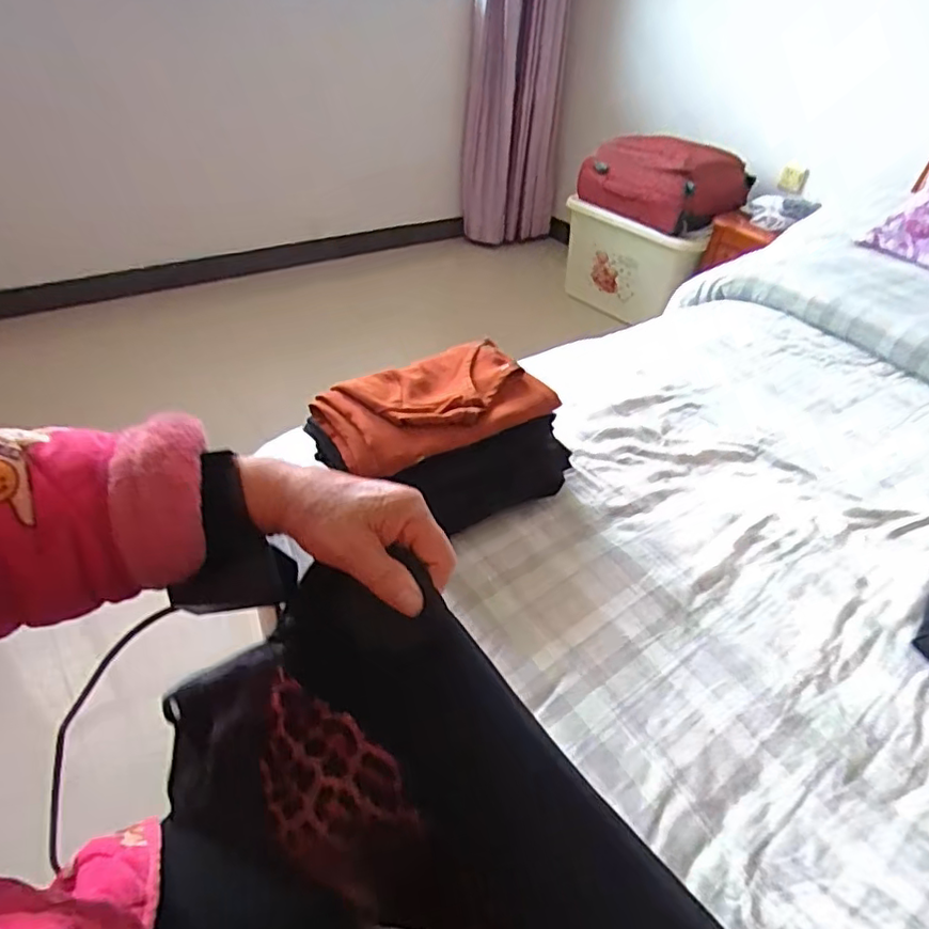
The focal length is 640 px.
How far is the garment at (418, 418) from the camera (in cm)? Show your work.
Edges: (331, 466), (545, 383)
True span ≈ 27.1 cm
Span in pixels = √((545 − 331)² + (466 − 383)²) = 230 px
Depth = focal length × true span ÷ span in pixels = 640 × 27.1 ÷ 230 = 75.4 cm
